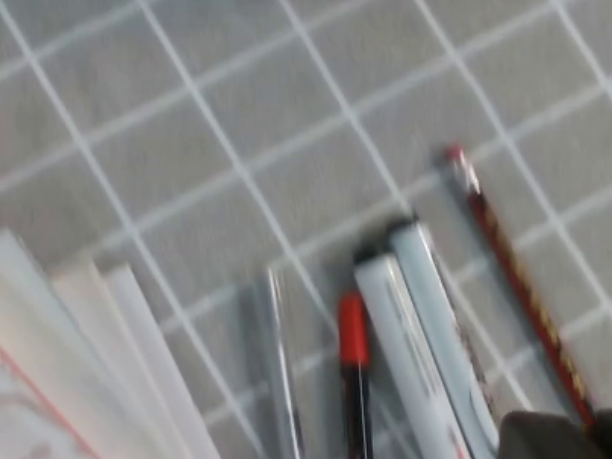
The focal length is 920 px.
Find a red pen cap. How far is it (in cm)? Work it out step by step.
Location: (352, 330)
Edge pixels: (351, 293), (354, 364)
Apparent size = sqrt((354 - 351)^2 + (364 - 293)^2) = 71 px
Real size: about 2.7 cm
Distance from the camera = focal length * real size / apparent size = 920 * 2.7 / 71 = 35.0 cm
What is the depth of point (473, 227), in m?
0.353
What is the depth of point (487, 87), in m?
0.360
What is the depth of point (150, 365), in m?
0.337
